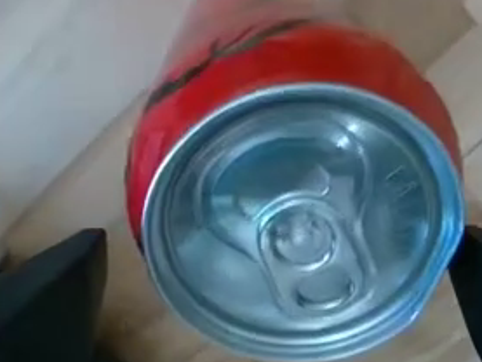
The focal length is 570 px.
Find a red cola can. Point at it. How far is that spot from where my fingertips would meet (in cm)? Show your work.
Where the fingertips would meet: at (284, 254), depth ≈ 11.0 cm
Red cola can: at (294, 192), depth ≈ 9.4 cm
Forward = object depth - fingertip depth = 9.4 - 11.0 = -1.6 cm
Right of the fingertips ≈ 0.0 cm
Down from the fingertips ≈ -1.3 cm
Distance = sqrt(forward^2 + right^2 + down^2) = sqrt((-1.6)^2 + 0.0^2 + (-1.3)^2) = 2.1 cm
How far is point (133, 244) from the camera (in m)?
0.240
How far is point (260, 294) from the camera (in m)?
0.101
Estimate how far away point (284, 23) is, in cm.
10.3
